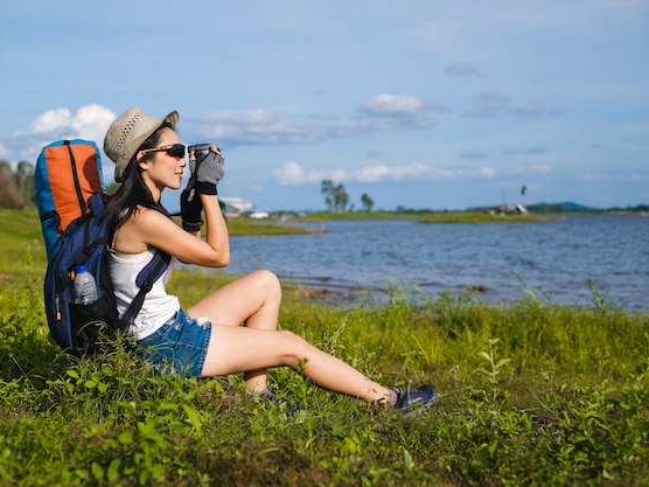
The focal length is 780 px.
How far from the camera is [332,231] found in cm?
7414

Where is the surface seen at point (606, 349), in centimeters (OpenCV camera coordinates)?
(267, 101, 740)

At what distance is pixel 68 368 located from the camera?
423 cm

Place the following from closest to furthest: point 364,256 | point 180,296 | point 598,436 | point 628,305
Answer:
point 598,436
point 180,296
point 628,305
point 364,256

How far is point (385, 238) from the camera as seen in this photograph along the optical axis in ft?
182

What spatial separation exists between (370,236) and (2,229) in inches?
1428

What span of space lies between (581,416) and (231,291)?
2.16 metres

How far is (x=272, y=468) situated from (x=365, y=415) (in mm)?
999

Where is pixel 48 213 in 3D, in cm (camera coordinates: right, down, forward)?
(-163, -18, 458)

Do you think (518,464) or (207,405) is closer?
(518,464)

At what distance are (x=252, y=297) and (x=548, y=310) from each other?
4.63 meters

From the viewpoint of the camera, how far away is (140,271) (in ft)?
13.6

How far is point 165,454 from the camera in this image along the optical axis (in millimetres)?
3274

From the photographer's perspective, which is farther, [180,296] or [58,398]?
[180,296]

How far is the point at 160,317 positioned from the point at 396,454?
1450mm

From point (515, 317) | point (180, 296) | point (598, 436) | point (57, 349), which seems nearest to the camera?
point (598, 436)

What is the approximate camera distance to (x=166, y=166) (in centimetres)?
433

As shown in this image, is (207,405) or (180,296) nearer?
(207,405)

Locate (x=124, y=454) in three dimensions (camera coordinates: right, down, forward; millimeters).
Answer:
(-817, 862, 3163)

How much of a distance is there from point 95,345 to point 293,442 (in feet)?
4.33

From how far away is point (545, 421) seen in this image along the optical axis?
4.44m

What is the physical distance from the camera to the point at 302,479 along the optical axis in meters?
3.25

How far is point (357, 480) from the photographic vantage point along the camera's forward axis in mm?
3274
